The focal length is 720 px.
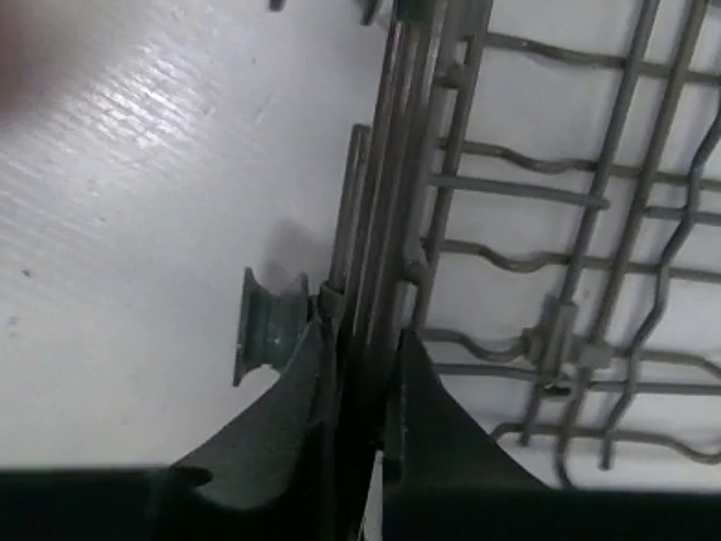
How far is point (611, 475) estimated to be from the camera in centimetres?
24.8

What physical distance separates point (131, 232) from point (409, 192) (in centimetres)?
10.5

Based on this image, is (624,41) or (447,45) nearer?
(447,45)

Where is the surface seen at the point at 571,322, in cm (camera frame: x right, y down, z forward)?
(6.5, 1.6, 21.8)

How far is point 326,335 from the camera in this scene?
136mm

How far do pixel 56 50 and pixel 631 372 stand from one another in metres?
0.191

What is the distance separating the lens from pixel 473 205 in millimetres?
202

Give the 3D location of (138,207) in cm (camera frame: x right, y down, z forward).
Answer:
(-5.8, -1.7, 19.2)

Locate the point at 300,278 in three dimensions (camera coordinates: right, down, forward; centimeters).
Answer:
(-1.6, 0.2, 19.4)

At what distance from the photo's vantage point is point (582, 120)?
19.5 cm

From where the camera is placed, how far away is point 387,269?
119mm

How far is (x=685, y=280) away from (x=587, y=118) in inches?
2.54

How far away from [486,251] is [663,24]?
0.255 feet

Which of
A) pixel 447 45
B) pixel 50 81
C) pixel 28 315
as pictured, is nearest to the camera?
pixel 447 45

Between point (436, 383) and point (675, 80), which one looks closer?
point (436, 383)

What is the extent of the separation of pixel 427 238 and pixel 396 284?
86 mm

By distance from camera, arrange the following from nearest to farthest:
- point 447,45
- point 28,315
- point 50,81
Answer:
1. point 447,45
2. point 50,81
3. point 28,315

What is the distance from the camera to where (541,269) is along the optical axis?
213mm

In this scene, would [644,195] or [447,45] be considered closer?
[447,45]

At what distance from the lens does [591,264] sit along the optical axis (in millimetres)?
213

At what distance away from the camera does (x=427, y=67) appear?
10.7 centimetres

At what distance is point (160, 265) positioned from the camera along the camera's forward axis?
19.9cm

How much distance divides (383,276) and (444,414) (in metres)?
0.030
